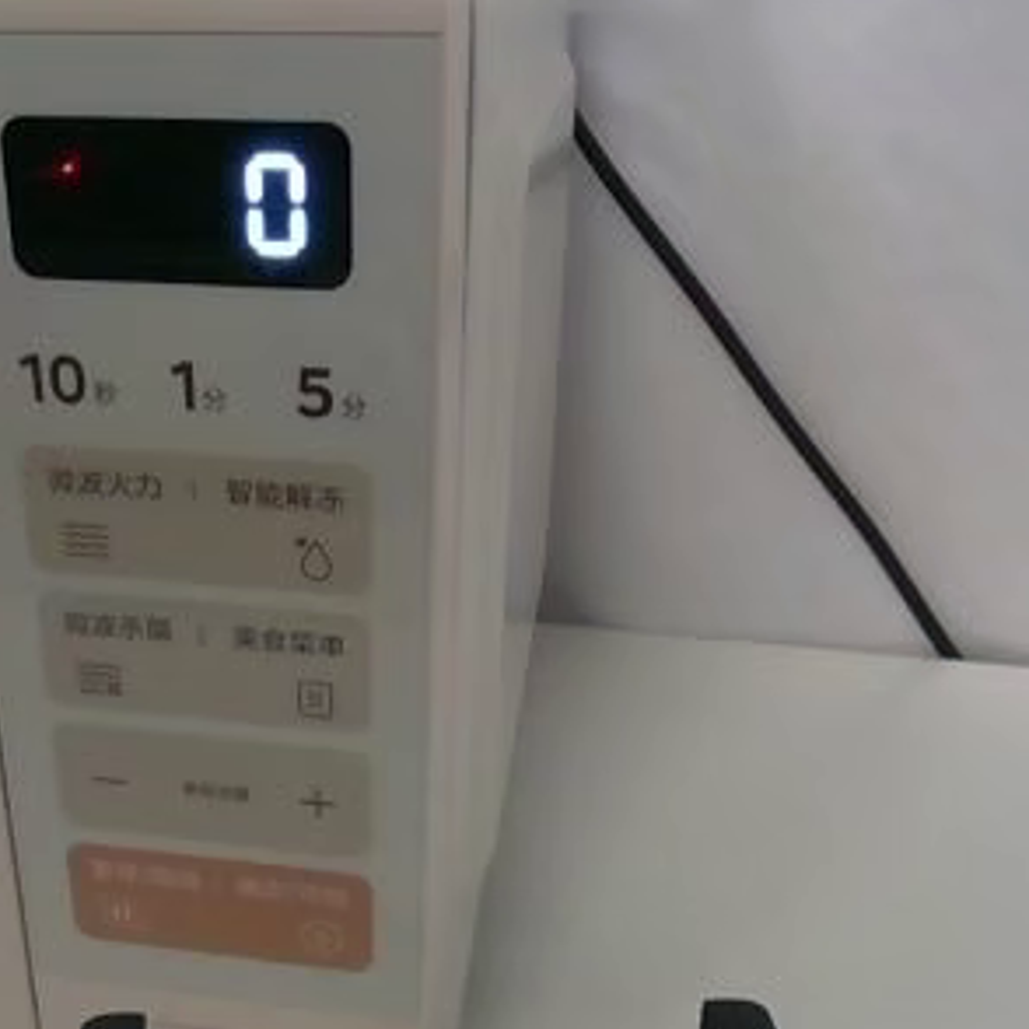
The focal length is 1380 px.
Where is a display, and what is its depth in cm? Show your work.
Pixel: (208, 201)
Opposite edges: (10, 195), (349, 207)
Apparent span = √((349 − 10)² + (207 − 195)²) = 339 px
True span ≈ 5.1 cm
Depth = focal length × true span ÷ apparent span = 1380 × 5.1 ÷ 339 = 20.8 cm
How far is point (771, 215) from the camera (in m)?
0.466
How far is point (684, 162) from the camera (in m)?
0.464
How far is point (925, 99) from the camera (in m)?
0.438
